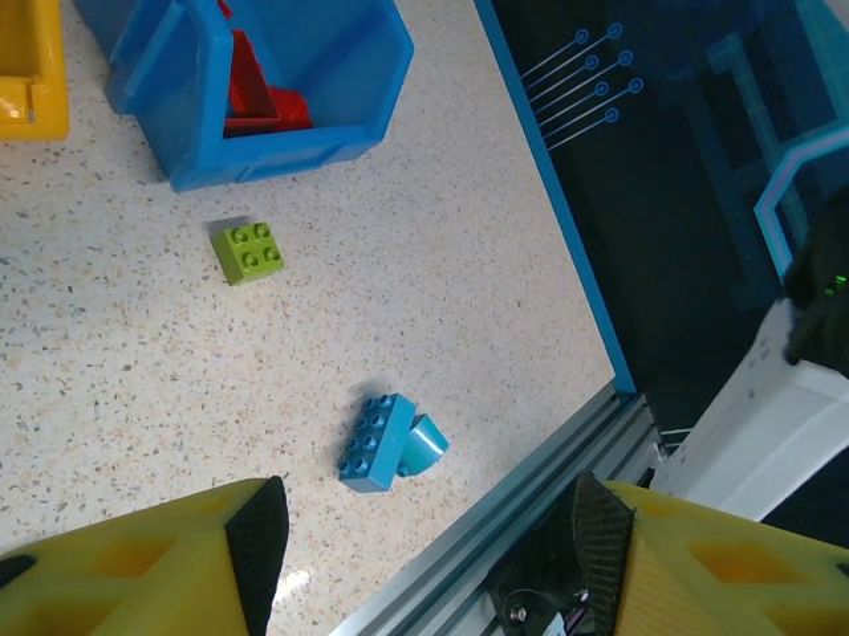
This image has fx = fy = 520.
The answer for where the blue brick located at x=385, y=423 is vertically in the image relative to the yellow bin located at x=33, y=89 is down.
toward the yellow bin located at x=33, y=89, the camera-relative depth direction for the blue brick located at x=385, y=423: closer
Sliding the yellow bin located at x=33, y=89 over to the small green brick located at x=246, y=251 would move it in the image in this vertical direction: down.
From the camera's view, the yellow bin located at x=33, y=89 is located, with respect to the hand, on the left.
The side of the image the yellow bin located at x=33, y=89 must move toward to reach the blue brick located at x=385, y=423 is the right.
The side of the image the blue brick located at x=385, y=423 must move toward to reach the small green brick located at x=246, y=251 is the left.
